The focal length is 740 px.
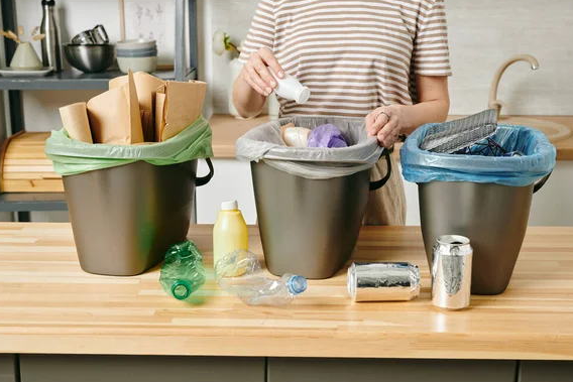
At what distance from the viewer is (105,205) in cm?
123

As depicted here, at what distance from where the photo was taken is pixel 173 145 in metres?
1.24

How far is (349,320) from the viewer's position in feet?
3.63

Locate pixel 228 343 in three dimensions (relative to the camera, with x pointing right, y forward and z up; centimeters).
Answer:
(-8, 106, -22)

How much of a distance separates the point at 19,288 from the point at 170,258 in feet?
0.83

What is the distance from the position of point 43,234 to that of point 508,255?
912mm

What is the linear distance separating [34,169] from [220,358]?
1830 mm

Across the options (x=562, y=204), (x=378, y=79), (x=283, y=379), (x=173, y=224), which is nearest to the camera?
(x=283, y=379)

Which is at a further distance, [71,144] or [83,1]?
[83,1]

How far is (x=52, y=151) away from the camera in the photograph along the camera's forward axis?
122 cm

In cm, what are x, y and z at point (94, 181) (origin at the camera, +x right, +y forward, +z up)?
(-32, 122, 2)

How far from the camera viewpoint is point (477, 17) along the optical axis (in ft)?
9.36

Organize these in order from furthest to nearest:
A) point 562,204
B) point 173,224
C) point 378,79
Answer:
point 562,204, point 378,79, point 173,224

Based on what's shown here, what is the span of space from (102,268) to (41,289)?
0.11 m

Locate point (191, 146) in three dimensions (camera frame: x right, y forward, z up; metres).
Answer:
(-0.17, 1.29, 0.08)

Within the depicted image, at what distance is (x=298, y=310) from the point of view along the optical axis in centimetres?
114

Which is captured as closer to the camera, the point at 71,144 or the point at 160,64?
the point at 71,144

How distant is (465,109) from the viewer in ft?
9.61

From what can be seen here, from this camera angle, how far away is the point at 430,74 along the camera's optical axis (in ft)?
5.26

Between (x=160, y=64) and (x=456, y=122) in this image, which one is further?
(x=160, y=64)

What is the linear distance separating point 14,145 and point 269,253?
1771 mm

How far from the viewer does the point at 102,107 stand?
1239 millimetres

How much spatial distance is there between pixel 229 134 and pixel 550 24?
1336 millimetres
